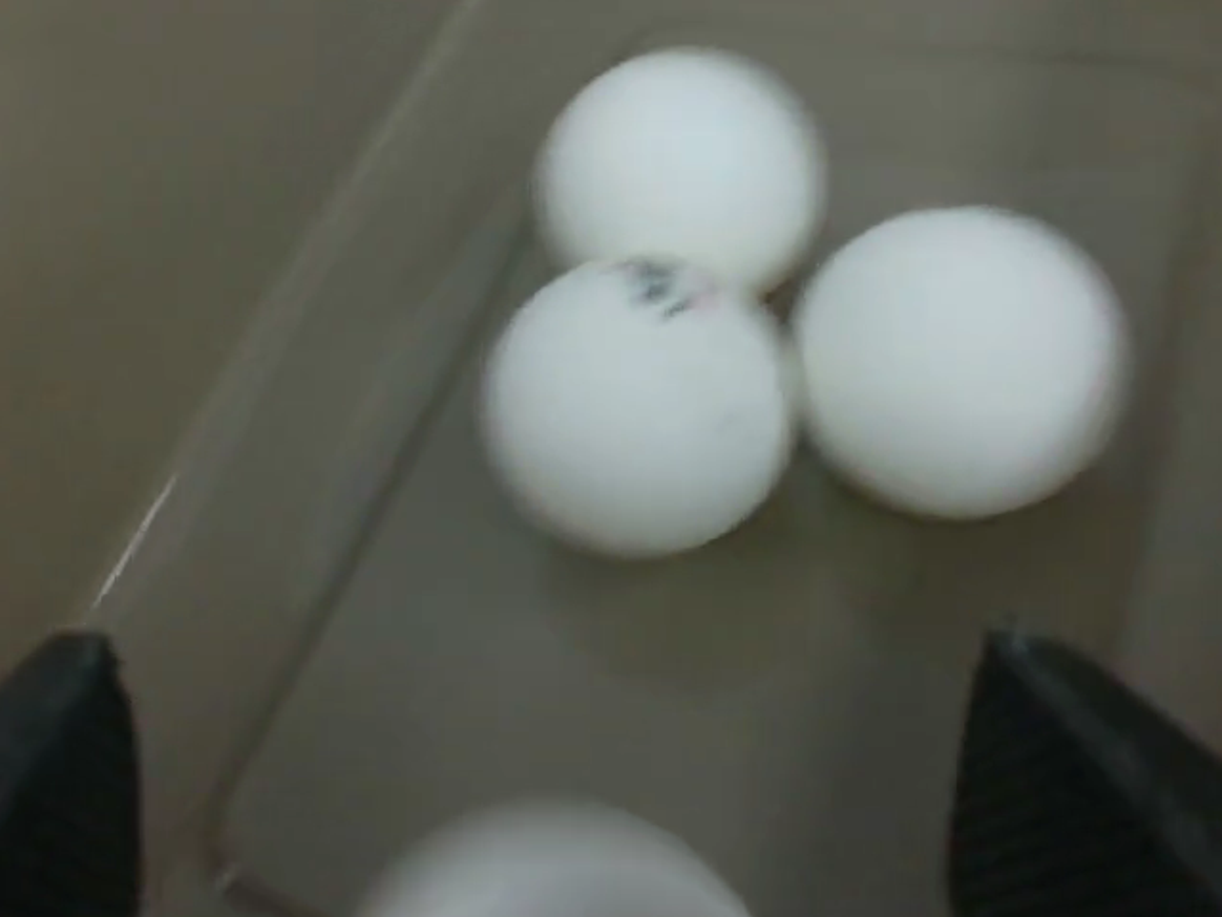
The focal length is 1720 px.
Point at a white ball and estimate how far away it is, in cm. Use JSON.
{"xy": [961, 325], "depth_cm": 21.8}
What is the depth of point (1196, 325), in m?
0.26
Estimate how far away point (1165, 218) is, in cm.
27.6
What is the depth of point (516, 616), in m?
0.25
